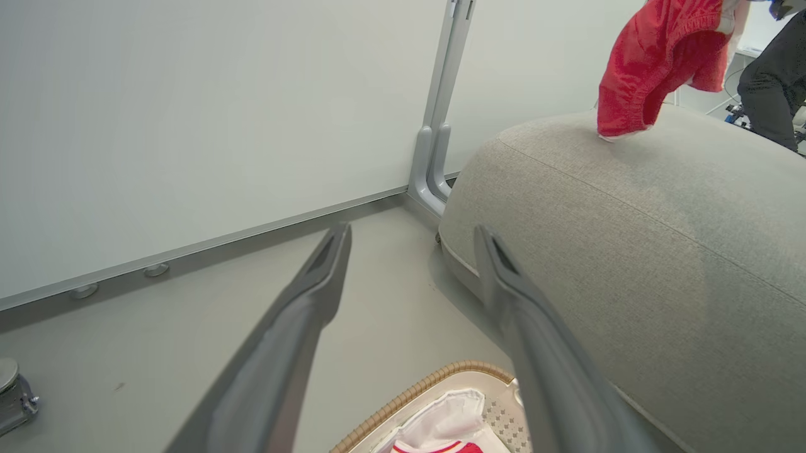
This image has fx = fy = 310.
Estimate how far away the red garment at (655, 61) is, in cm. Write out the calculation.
Real size: about 12.8 cm
Edges: (613, 47), (722, 85)
Size in pixels = sqrt((722 - 613)^2 + (85 - 47)^2) = 115 px
Distance from the camera = focal length * real size / size in pixels = 310 * 12.8 / 115 = 34.5 cm
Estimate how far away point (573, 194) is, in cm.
37.8
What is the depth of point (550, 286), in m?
0.40
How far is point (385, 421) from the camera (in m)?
0.28
